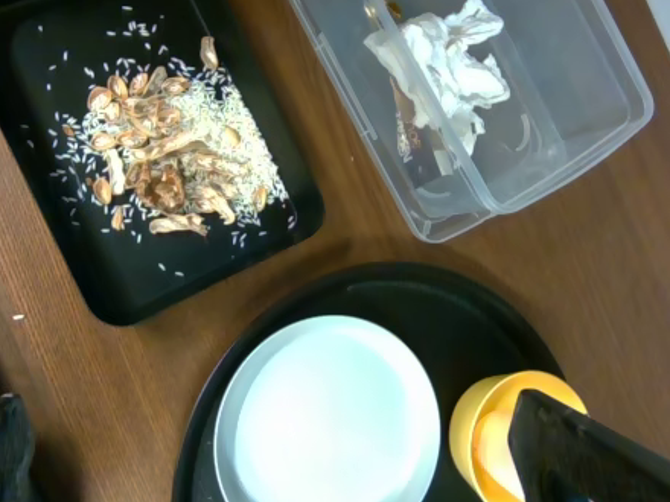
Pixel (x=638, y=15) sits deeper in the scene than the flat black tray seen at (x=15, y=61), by 0.24 m.
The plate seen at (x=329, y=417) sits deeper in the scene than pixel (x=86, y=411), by 0.06 m.
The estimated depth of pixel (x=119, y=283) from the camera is 0.36 m.
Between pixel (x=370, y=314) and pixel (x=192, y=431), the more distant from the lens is pixel (x=370, y=314).
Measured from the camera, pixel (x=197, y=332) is 0.37 m away.
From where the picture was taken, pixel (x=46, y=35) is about 0.35 m away.
